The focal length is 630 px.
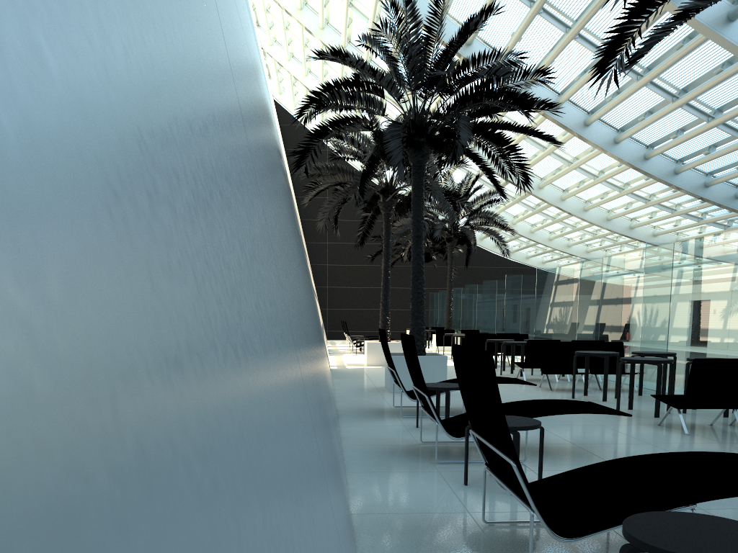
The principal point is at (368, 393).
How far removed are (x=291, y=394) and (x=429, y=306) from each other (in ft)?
107

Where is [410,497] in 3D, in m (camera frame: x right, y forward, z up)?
(0.30, 4.60, -0.76)

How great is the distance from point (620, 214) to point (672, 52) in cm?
969

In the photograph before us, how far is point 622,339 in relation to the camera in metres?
12.9

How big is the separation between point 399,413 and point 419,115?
572 cm

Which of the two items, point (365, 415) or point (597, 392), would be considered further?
point (597, 392)

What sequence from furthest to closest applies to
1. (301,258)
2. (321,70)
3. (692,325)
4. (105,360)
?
(321,70) → (692,325) → (301,258) → (105,360)

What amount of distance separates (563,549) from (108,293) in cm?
361

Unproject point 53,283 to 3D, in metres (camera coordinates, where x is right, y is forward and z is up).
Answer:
(-0.14, 0.27, 0.05)

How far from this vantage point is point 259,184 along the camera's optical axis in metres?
2.01

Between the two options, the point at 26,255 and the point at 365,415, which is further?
the point at 365,415

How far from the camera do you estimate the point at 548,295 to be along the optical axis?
657 inches

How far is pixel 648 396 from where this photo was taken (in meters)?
10.8

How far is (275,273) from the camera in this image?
184 cm

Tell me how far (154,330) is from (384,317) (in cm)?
1684

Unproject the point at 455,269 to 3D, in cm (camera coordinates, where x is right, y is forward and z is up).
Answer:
(458, 3315, 653)

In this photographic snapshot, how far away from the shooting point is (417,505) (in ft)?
14.5

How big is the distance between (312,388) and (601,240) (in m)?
28.6

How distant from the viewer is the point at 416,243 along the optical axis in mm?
11245

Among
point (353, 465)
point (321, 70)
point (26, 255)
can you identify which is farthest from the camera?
point (321, 70)

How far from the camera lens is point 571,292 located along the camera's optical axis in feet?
51.1

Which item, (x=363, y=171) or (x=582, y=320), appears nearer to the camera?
(x=363, y=171)

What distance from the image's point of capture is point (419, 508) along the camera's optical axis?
14.2 ft
